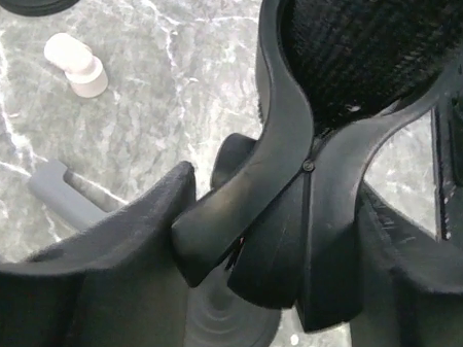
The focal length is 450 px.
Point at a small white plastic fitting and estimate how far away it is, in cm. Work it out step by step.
Position in the image: (78, 64)
Edges: (53, 35), (101, 93)
Apparent size = sqrt((101 - 53)**2 + (93 - 35)**2) = 75 px
Physical size ~ 7.3 cm
Distance from the camera = focal length * physical size / apparent size = 450 * 7.3 / 75 = 43.8 cm
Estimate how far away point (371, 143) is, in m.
0.11
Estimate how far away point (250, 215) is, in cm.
10.1
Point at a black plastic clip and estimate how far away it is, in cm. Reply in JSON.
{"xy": [295, 184], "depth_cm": 10.7}
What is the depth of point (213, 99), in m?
0.50
